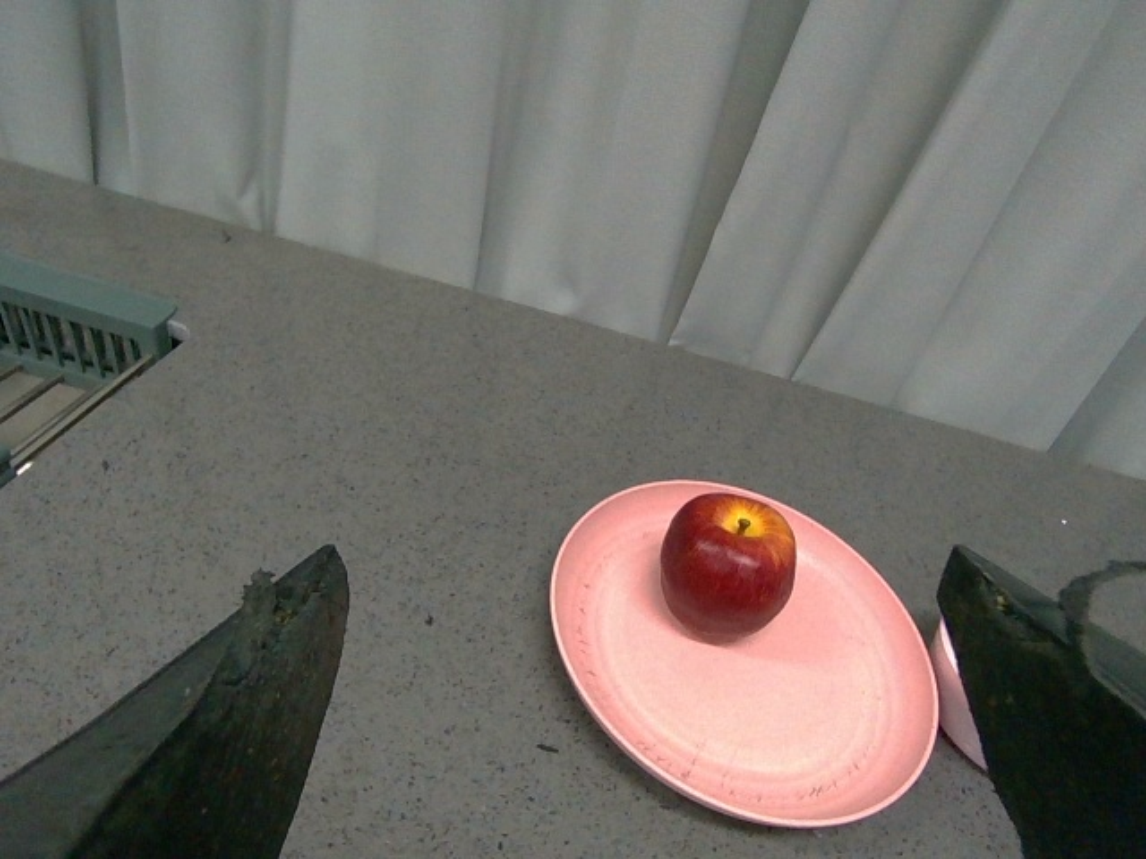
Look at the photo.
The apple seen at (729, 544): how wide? 2.8 in wide.
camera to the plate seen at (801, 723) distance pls Maybe 15.3 in.
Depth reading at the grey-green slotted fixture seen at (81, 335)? It's roughly 22.7 in from the lens.
